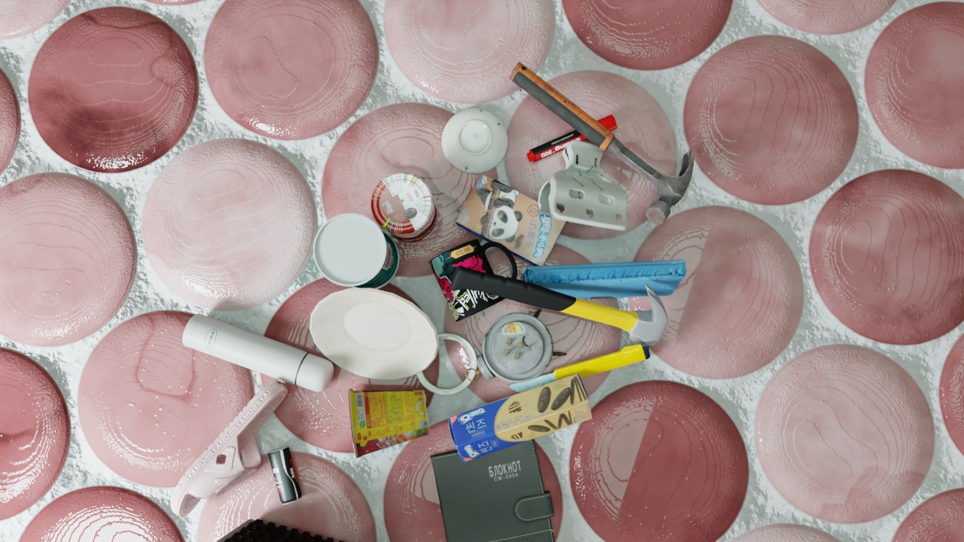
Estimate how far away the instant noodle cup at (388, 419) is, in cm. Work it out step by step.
Endpoints: (351, 423), (428, 423)
Real span ~ 11.3 cm
Apparent span = 428 - 351 = 77 px
Focal length ~ 690 px
Distance from the camera = focal length * real span / apparent span = 690 * 11.3 / 77 = 101.3 cm
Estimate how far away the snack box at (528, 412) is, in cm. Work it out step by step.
Endpoints: (453, 440), (587, 395)
Real span ~ 20.8 cm
Apparent span = sqrt((587 - 453)**2 + (440 - 395)**2) = 141 px
Distance from the camera = focal length * real span / apparent span = 690 * 20.8 / 141 = 101.8 cm
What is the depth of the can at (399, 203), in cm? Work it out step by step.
Endpoints: (403, 172), (403, 240)
Real span ~ 10.0 cm
Apparent span = 240 - 172 = 68 px
Distance from the camera = focal length * real span / apparent span = 690 * 10.0 / 68 = 101.5 cm
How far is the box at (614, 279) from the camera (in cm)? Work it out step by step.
Endpoints: (524, 280), (685, 273)
Real span ~ 24.0 cm
Apparent span = sqrt((685 - 524)**2 + (280 - 273)**2) = 161 px
Distance from the camera = focal length * real span / apparent span = 690 * 24.0 / 161 = 102.9 cm
